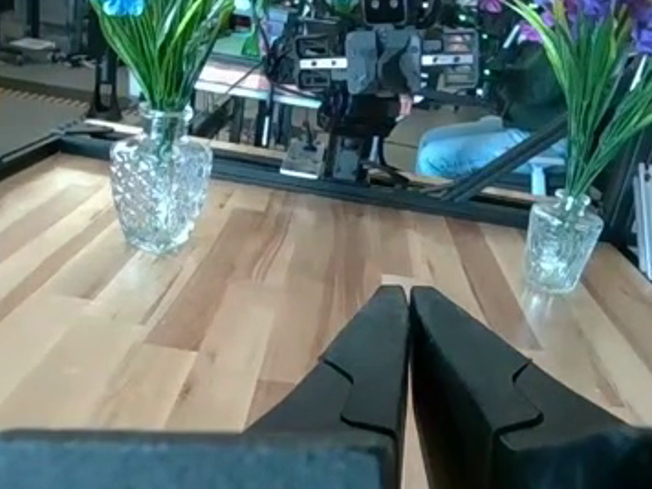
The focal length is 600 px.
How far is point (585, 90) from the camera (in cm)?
52.7
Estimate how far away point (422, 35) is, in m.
0.590
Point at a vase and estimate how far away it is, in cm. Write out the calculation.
Location: (565, 242)
Edge pixels: (555, 292), (569, 196)
Span in pixels = √((569 − 555)² + (292 − 196)²) = 97 px
True span ≈ 9.5 cm
Depth = focal length × true span ÷ span in pixels = 600 × 9.5 ÷ 97 = 58.8 cm
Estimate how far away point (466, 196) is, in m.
0.766
